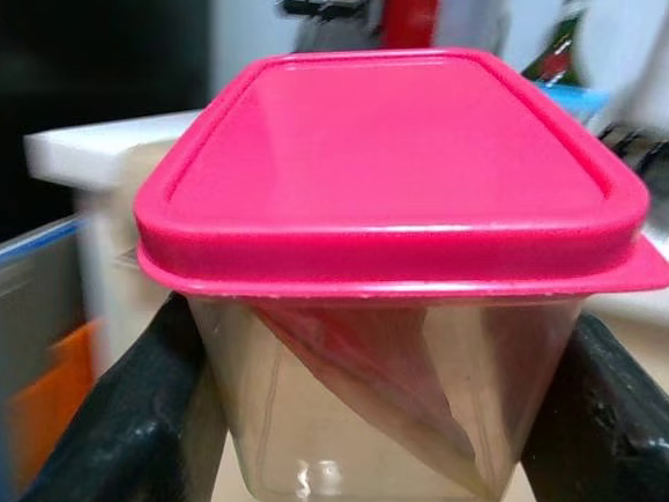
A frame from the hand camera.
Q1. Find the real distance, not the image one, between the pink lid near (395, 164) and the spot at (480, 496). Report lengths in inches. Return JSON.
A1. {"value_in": 2.6}

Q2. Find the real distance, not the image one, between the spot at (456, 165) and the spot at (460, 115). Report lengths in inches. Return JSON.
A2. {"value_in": 0.9}

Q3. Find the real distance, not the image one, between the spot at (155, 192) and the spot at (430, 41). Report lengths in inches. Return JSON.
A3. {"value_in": 23.3}

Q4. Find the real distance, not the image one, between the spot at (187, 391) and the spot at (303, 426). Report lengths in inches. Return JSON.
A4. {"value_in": 1.1}

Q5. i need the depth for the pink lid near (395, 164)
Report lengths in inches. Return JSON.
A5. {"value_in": 2.8}

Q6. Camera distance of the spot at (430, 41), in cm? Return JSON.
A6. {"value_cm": 57.8}

